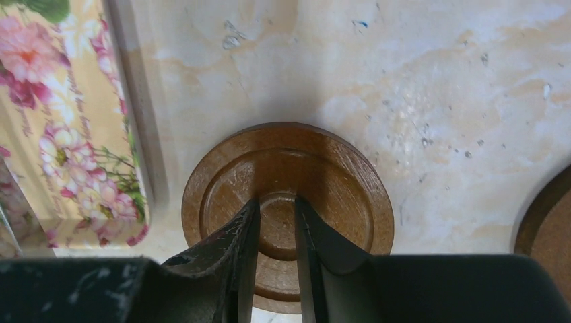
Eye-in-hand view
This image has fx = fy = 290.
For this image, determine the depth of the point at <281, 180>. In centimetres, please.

14.2 centimetres

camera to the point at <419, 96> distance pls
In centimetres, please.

13.0 centimetres

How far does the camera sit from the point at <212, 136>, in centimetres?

14.9 centimetres

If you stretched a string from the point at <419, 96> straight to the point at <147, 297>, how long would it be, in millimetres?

131 millimetres

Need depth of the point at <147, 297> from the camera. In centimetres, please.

3.2 centimetres

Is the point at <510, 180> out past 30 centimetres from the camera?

no

